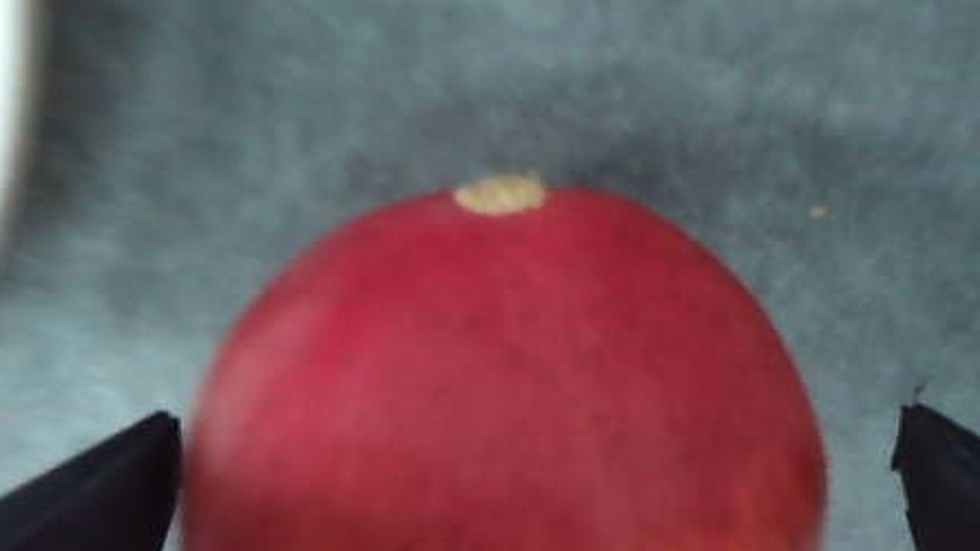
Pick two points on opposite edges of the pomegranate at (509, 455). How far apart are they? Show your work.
Real span ≈ 7.1 cm
Endpoints: (186, 455), (824, 455)
Span in the image = 824 - 186 = 638 px
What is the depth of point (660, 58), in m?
0.157
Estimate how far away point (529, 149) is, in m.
0.161
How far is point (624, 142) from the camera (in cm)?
15.9
